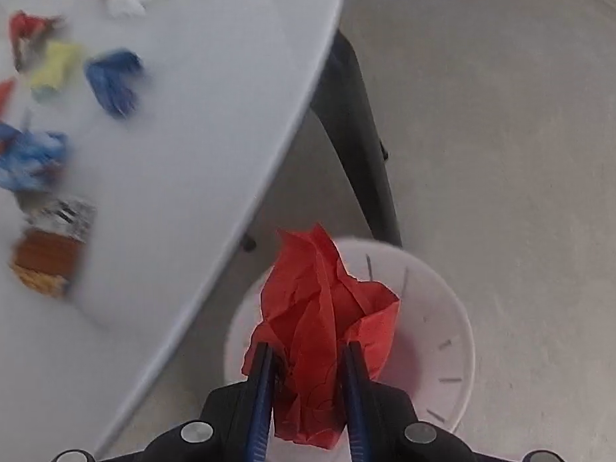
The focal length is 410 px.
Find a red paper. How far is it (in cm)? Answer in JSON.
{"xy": [316, 309], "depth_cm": 11.5}
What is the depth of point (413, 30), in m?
1.141
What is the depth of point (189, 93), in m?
0.245
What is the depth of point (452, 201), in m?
0.934
